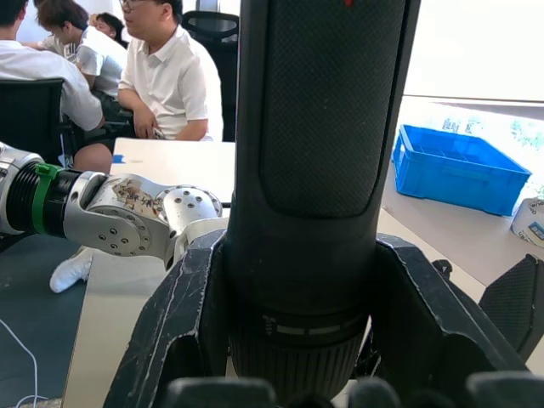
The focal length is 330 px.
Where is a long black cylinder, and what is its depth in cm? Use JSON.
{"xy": [324, 63], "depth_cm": 5.7}
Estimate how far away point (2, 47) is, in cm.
96.2
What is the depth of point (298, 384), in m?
0.082
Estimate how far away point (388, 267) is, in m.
0.075
